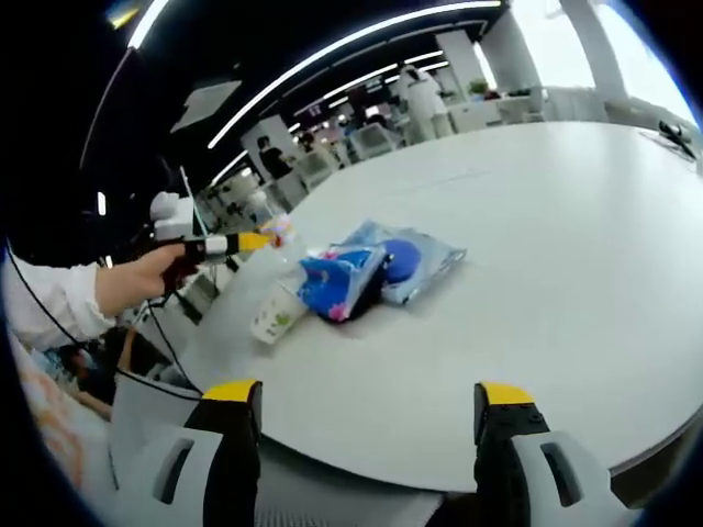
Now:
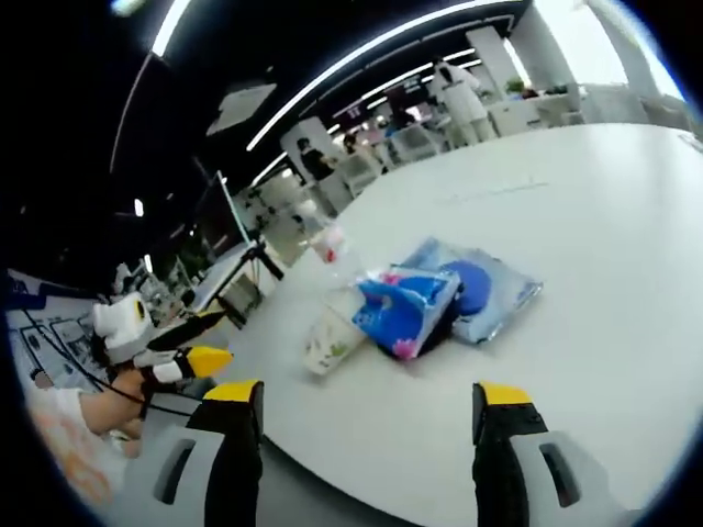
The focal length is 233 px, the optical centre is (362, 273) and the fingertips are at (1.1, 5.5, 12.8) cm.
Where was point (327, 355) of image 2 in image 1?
[273, 324]
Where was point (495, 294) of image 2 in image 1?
[423, 264]
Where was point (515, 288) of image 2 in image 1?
[440, 256]
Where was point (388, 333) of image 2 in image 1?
[325, 301]
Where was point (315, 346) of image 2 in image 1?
[262, 316]
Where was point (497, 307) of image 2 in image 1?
[422, 274]
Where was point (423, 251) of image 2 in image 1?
[361, 233]
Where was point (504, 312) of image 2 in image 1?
[428, 276]
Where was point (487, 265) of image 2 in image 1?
[417, 240]
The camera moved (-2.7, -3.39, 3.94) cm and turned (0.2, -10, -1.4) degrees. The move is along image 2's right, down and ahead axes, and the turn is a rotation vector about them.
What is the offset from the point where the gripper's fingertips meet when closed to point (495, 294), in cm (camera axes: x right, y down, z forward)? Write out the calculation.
Match in image 1: (423, 264)
Lens distortion: too large to triangulate
Depth by eye: about 24.3 cm
Right of the camera: about 15.8 cm
Down from the camera: about 2.5 cm
Offset = (right, down, depth) - fingertips = (15.8, 2.5, 24.3) - (1.1, 5.5, 12.8) = (14.7, -3.0, 11.5) cm
Between the fingers? no
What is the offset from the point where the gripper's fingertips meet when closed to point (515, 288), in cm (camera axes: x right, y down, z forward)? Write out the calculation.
Match in image 1: (440, 256)
Lens distortion: too large to triangulate
Depth by eye: about 23.0 cm
Right of the camera: about 17.9 cm
Down from the camera: about 1.7 cm
Offset = (right, down, depth) - fingertips = (17.9, 1.7, 23.0) - (1.1, 5.5, 12.8) = (16.8, -3.8, 10.2) cm
Between the fingers? no
